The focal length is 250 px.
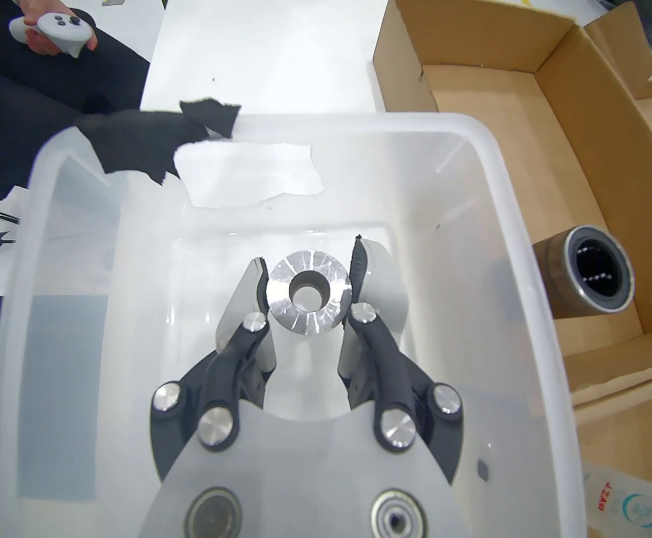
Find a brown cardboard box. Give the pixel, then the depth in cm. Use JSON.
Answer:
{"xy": [561, 152], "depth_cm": 22.8}

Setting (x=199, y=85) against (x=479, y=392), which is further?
(x=199, y=85)

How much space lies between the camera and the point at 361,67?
0.824 feet

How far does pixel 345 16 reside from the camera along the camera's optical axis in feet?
0.908

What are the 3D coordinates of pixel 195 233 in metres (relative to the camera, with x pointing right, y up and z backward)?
(-0.092, 0.019, -0.184)

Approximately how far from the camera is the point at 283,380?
6.39 inches

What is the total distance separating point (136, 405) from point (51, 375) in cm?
8.2

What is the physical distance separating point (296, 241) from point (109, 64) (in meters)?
0.471

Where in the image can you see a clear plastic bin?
(499,168)

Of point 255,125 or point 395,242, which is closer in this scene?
point 255,125

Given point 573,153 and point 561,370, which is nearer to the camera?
point 561,370

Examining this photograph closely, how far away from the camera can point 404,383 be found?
0.067m

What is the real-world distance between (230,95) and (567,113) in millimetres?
353

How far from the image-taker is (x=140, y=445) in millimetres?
144

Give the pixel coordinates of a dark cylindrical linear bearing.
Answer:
[586, 278]

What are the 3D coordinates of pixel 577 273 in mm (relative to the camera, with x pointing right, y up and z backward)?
(139, -8, -118)

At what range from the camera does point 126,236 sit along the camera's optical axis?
15.1 centimetres

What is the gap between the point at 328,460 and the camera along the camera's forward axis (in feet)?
0.168

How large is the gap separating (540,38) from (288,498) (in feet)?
1.346

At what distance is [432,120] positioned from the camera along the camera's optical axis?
0.354 ft

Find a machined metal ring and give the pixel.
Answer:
(327, 316)
